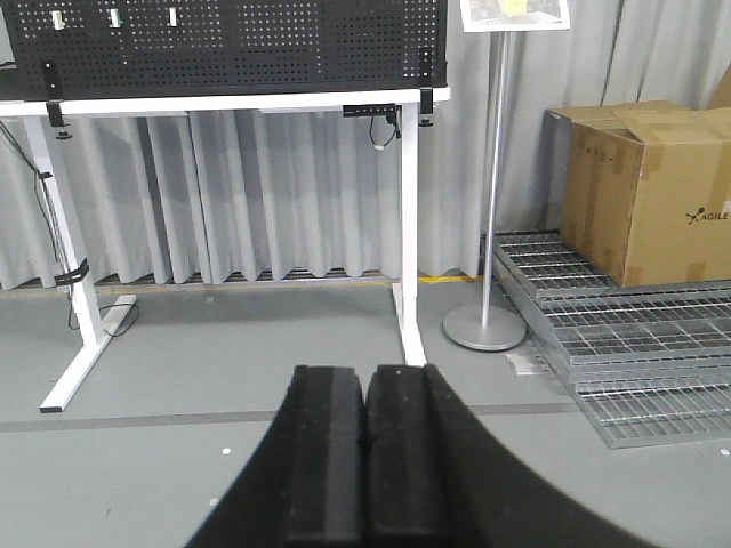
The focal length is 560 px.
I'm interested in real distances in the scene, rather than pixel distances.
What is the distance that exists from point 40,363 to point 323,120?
1.246m

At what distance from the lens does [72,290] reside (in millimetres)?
1765

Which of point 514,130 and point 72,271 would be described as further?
point 514,130

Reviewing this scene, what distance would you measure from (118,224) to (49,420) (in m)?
0.852

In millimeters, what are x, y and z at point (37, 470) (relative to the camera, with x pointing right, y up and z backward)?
(-796, -528, -1389)

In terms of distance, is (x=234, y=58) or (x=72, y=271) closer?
(x=234, y=58)

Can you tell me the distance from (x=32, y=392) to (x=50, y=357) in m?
0.191

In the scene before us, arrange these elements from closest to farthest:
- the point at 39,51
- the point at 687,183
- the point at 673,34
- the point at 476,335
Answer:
the point at 39,51, the point at 687,183, the point at 476,335, the point at 673,34

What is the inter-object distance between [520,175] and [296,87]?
124.5 cm

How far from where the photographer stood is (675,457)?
1.371 metres

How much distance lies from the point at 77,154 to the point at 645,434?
2.052 meters

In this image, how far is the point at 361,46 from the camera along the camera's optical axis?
1323 millimetres

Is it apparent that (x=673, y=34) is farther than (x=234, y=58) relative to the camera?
Yes

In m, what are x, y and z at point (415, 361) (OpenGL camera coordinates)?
(0.158, -0.327, -1.736)

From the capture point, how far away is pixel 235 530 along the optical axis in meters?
0.072

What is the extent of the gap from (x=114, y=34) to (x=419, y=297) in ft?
4.463

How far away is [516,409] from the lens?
1.556 meters

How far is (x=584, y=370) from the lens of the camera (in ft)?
5.118

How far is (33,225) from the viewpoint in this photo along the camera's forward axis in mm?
2164

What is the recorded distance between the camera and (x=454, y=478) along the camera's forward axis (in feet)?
0.267

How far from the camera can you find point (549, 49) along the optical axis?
2094 millimetres

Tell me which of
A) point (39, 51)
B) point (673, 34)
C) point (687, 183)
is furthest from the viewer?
point (673, 34)

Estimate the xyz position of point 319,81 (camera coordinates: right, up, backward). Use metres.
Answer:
(-0.106, 0.415, -1.348)
